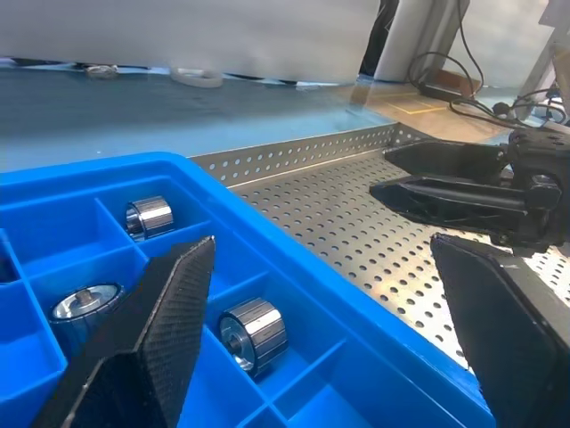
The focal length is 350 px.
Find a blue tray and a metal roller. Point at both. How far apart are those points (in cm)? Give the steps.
Blue tray: pixel (354, 369), depth ≈ 16.8 cm
Metal roller: pixel (252, 327), depth ≈ 16.6 cm
Offset in the image plane ≈ 5.4 cm
Depth offset = 16.8 - 16.6 = 0.2 cm
Straight-line distance = √(offset in the image plane² + depth offset²) = √(5.4² + 0.2²) = 5.4 cm
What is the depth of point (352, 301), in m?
0.17
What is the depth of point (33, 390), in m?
0.12
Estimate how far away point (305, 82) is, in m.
0.81
